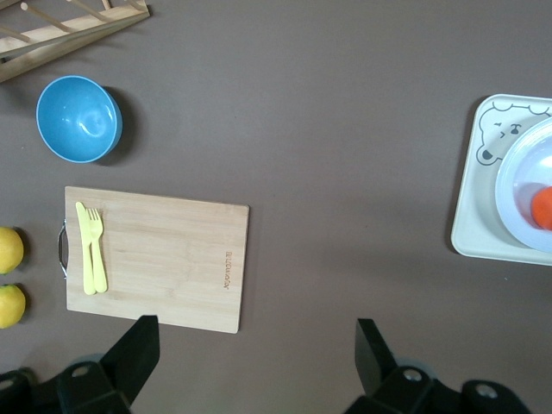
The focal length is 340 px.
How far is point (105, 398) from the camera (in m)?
0.086
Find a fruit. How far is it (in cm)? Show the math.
Position in the image: (12, 297)
Endpoints: (12, 285), (12, 324)
Apparent size = 324 − 285 = 39 px
Physical size ≈ 7.2 cm
Distance = focal length × physical size ÷ apparent size = 340 × 7.2 ÷ 39 = 62.8 cm
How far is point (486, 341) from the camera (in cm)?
59.2
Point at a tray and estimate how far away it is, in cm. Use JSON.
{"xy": [479, 235], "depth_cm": 55.9}
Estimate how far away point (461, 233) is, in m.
0.560
